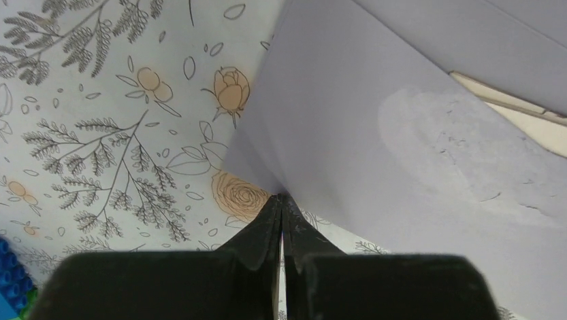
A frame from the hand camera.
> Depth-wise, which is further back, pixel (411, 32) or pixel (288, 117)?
pixel (288, 117)
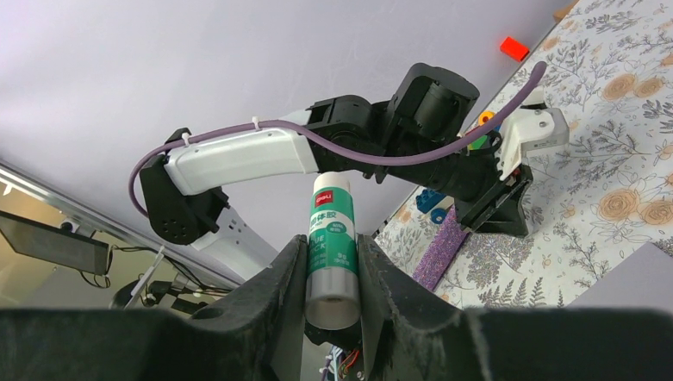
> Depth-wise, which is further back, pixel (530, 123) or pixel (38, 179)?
pixel (38, 179)
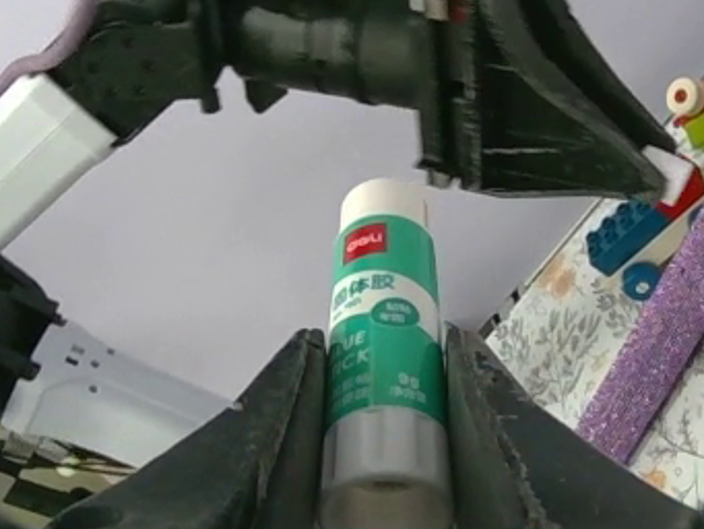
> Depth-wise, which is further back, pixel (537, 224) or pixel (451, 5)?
pixel (537, 224)
